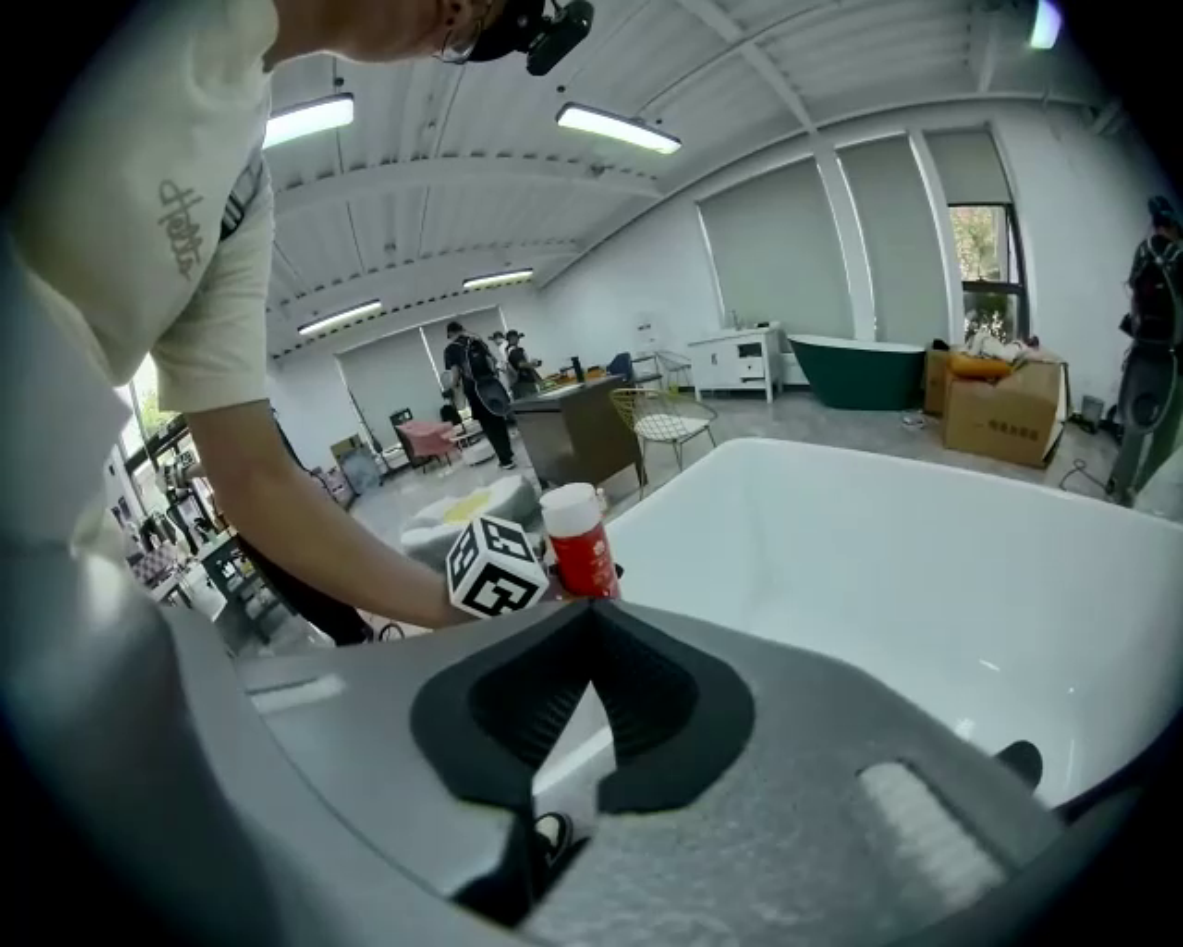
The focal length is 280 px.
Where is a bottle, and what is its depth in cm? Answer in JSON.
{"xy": [573, 520], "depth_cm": 25.3}
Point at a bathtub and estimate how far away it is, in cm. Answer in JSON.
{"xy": [840, 372], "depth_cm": 178.0}
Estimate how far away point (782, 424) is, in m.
2.08
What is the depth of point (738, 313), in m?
2.85
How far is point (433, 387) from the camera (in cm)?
472.1
